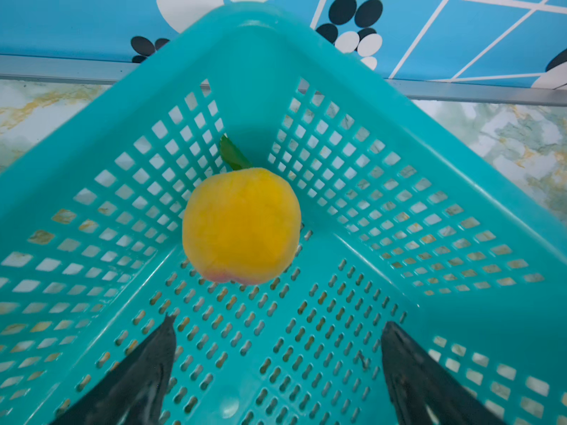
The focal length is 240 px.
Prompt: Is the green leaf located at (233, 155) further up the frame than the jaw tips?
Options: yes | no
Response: yes

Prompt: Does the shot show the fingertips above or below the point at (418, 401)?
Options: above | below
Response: above

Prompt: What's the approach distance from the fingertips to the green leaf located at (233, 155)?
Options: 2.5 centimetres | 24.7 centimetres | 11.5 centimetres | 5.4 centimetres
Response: 11.5 centimetres

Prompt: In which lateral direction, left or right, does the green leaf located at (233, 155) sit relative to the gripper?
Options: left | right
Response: left

